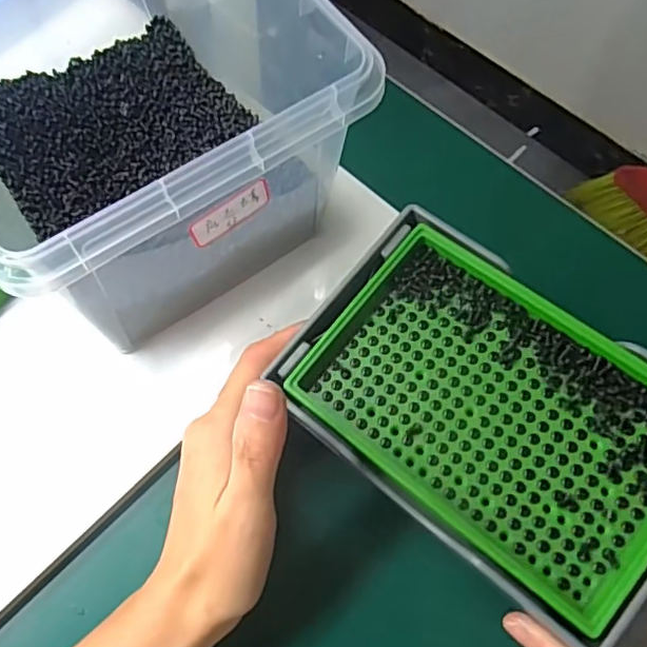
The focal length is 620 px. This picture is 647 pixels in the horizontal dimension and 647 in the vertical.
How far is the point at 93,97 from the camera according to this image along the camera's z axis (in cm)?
34.3

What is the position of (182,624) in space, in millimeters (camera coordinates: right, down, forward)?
(-52, 110, 224)

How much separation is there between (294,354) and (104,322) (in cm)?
8.5

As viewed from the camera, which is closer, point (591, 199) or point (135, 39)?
point (135, 39)

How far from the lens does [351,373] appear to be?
25.5cm

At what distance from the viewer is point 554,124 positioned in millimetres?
1136

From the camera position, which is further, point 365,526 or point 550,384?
point 365,526

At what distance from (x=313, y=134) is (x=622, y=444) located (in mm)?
160

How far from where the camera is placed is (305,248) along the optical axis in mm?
334

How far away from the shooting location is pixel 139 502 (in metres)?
0.29

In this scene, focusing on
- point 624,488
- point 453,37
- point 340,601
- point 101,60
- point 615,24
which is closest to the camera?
point 624,488

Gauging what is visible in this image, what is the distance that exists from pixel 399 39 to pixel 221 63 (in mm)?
995

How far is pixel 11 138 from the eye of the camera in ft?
1.04

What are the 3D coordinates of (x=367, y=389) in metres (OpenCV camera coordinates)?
(0.017, 0.027, 0.252)

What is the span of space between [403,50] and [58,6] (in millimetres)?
968

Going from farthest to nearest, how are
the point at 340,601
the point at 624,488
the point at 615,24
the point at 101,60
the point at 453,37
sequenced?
the point at 453,37 > the point at 615,24 > the point at 101,60 > the point at 340,601 > the point at 624,488

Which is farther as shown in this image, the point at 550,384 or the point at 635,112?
the point at 635,112

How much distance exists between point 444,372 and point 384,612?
110mm

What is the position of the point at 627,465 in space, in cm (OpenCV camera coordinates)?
(11.0, 5.2, 23.1)

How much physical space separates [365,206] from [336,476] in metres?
0.15

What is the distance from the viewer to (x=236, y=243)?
28.6 cm

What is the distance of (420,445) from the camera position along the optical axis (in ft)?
0.80

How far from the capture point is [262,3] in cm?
31.8
